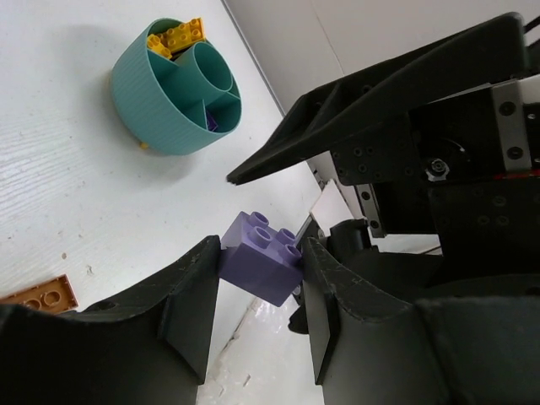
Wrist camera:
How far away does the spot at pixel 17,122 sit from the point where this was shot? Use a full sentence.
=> From the viewpoint of this photo, the spot at pixel 17,122 is 30.7 cm away.
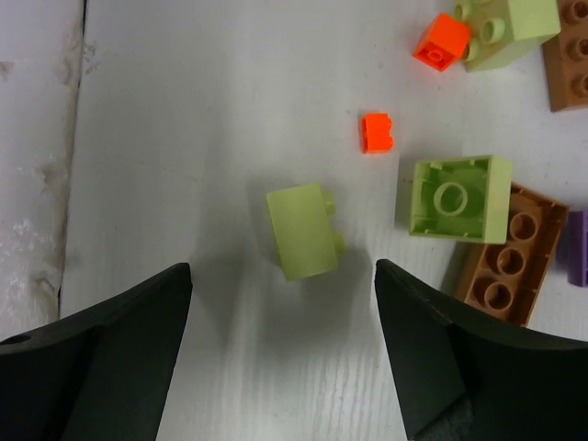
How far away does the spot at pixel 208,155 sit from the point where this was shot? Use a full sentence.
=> From the viewpoint of this photo, the spot at pixel 208,155 is 15.4 cm away.
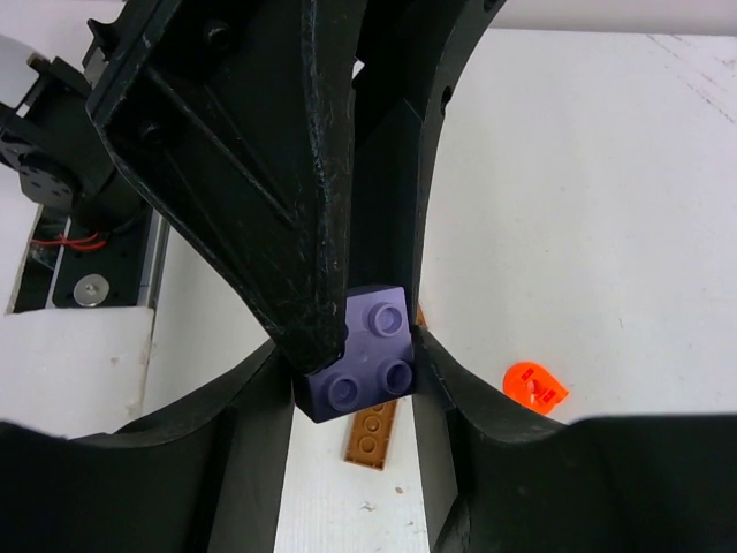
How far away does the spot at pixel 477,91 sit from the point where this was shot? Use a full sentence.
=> From the viewpoint of this photo, the spot at pixel 477,91 is 52.8 cm away.
